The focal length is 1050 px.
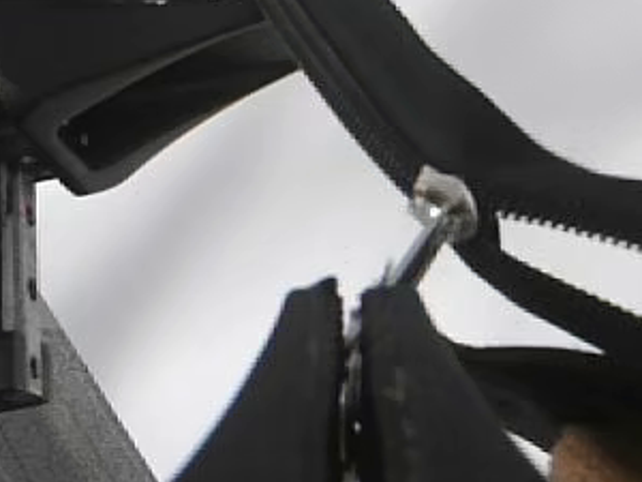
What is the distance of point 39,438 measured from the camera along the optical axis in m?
1.482

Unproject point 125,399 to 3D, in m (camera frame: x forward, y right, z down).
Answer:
(0.488, -0.088, 0.071)

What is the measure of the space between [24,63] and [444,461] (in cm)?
15.1

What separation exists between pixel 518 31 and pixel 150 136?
18.0cm

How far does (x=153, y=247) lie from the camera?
48.8 cm

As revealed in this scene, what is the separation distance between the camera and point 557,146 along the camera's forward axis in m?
0.358

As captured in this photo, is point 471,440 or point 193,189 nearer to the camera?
point 471,440

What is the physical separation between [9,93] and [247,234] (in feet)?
0.803

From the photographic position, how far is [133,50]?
0.208m

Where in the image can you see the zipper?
(598, 219)

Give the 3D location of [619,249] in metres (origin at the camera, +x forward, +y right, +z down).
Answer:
(0.340, 0.097, 0.003)

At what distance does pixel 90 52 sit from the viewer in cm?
20.8

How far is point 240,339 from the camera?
446mm

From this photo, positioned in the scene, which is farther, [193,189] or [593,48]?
[193,189]

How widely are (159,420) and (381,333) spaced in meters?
0.381

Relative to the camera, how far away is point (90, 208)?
0.521 metres

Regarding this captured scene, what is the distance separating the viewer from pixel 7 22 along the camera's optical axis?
0.211 metres
